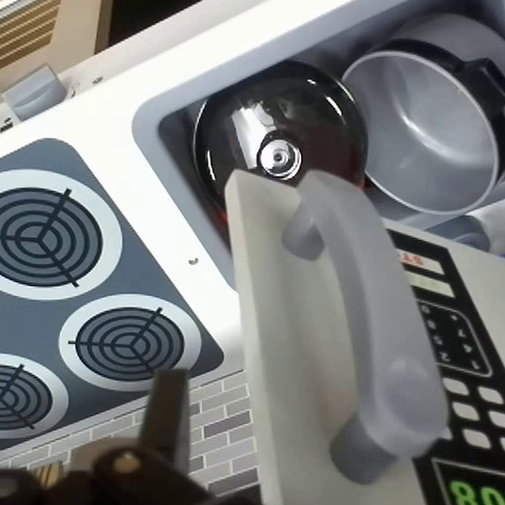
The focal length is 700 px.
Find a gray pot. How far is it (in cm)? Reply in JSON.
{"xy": [432, 132], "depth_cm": 55.1}
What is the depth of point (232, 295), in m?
0.566
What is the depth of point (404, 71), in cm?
51.9
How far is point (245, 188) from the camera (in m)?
0.222
